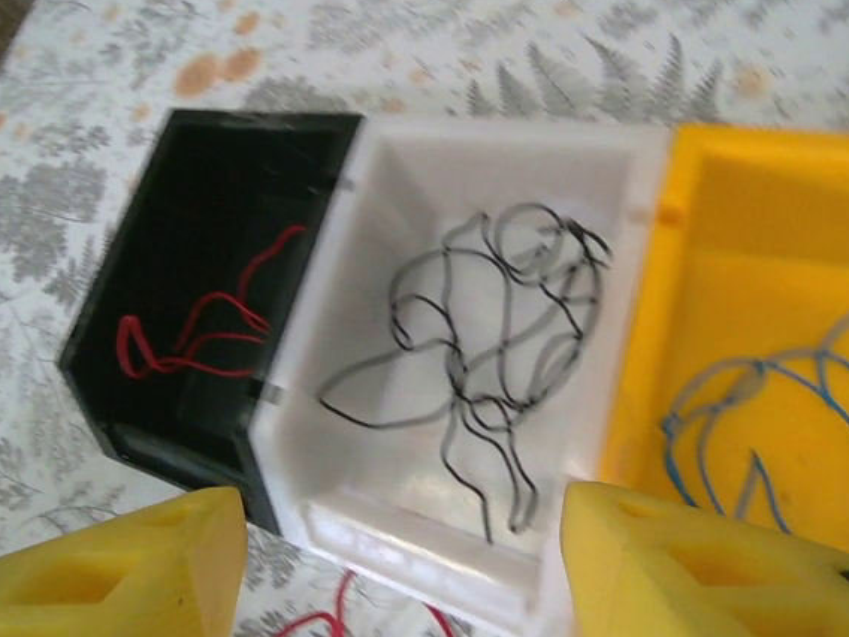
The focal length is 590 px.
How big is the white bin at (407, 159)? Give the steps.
True size ≈ 18.1 cm
Edges: (397, 587), (494, 122)
Apparent size = √((494 - 397)² + (587 - 122)²) = 475 px
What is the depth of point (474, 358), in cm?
27.1
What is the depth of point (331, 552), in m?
0.234
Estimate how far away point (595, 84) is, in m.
0.300
